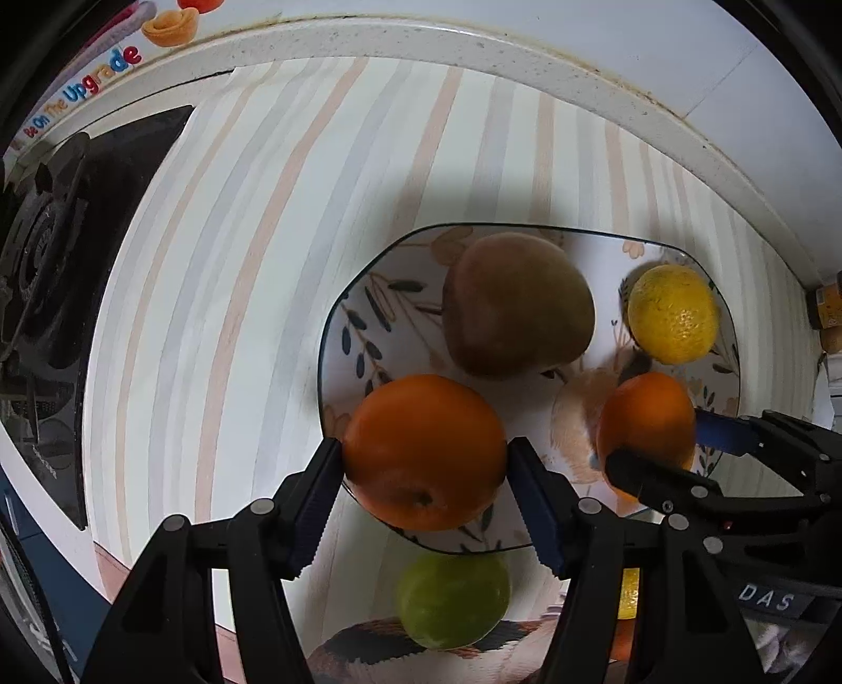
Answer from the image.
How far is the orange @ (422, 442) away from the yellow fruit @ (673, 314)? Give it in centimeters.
~13.7 cm
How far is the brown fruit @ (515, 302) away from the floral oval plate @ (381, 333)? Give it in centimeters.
~7.1 cm
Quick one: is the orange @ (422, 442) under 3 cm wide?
no
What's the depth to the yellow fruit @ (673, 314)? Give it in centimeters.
About 12.5 cm.
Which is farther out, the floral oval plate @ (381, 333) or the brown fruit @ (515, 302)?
The floral oval plate sits farther back.
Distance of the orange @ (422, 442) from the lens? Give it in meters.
The depth is 0.097 m.
